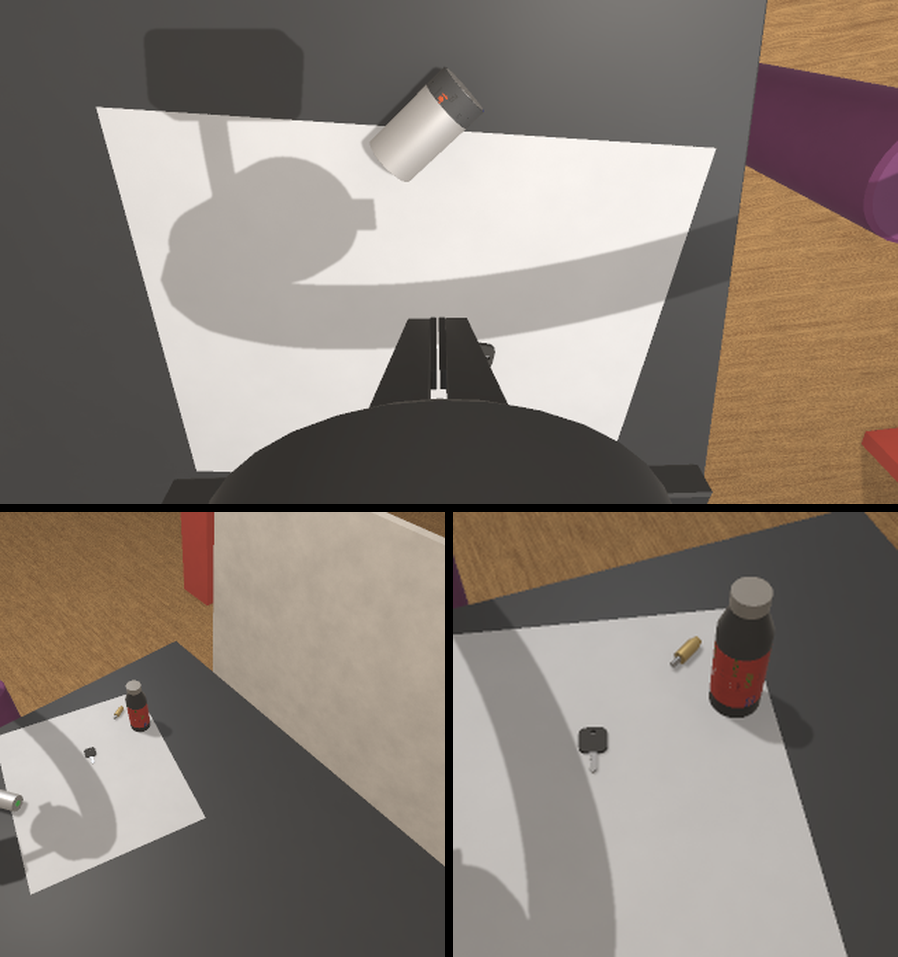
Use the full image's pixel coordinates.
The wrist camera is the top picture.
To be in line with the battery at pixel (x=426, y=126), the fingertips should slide 0.5 cm to the left.
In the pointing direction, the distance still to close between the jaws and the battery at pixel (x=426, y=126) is 15.3 cm.
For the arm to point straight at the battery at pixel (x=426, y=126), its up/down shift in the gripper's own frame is 1.5 cm up.
